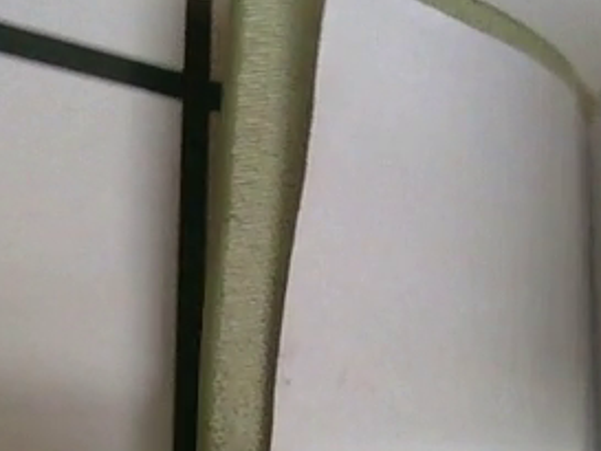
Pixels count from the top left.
(1) which of the open card holder near column 258, row 221 and the point at column 505, row 152 does the camera see from farther away
Solution: The point at column 505, row 152.
(2) which of the point at column 227, row 23 and the point at column 525, row 148 does the camera see from farther away
Solution: The point at column 525, row 148.
(3) which of the point at column 529, row 390 and the point at column 280, row 245 does the camera see from farther away
Solution: The point at column 529, row 390.
(4) Let me know the depth of the point at column 210, row 403. Roughly is fine.
Solution: 100 mm.
(5) Straight-line distance, the open card holder near column 258, row 221 to the point at column 210, row 403? Roughly is fine.
Solution: 24 mm.
(6) What distance separates the point at column 34, row 344 from the camera? Roughly is fine.
Solution: 91 mm.
(7) Please compute the straight-line distance between the point at column 529, row 390 and the point at column 525, row 148. Roughly is fine.
Solution: 38 mm.
